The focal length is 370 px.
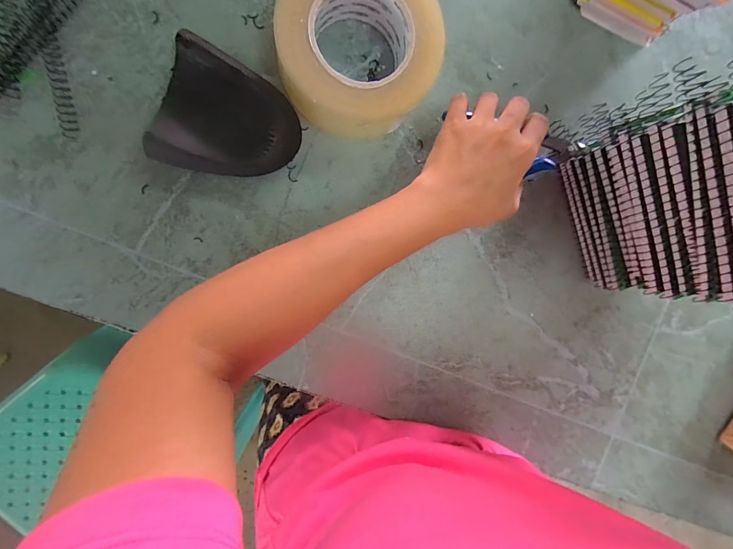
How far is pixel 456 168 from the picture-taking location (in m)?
0.27

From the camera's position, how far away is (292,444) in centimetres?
39.3

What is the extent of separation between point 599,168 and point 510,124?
0.11m

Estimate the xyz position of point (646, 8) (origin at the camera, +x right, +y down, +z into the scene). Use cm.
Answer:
(26.0, -24.7, 34.4)

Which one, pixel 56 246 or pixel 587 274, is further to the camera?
pixel 587 274

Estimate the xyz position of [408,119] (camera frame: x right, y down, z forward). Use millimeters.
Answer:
(40, -145, 347)

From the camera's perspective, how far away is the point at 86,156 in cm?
31.1

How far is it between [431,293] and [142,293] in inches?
10.21

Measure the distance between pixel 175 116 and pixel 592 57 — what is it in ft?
1.32

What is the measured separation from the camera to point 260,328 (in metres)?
0.21

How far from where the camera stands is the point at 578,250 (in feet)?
1.24

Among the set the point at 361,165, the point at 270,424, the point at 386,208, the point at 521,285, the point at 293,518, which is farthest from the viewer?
the point at 270,424

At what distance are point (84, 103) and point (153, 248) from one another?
0.13 meters

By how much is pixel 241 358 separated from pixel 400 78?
24.2 cm

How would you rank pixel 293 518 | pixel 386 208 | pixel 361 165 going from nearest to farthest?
pixel 386 208
pixel 293 518
pixel 361 165

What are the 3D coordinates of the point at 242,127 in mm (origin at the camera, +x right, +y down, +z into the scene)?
(-102, -121, 305)

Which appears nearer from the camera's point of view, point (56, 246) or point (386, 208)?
point (386, 208)

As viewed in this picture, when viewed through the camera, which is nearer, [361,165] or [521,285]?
[361,165]

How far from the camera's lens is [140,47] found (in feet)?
1.02

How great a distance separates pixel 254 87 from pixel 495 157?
7.90 inches

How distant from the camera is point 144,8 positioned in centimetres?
30.9

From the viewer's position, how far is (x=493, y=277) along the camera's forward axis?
1.218 feet

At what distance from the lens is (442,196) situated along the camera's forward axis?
267 mm
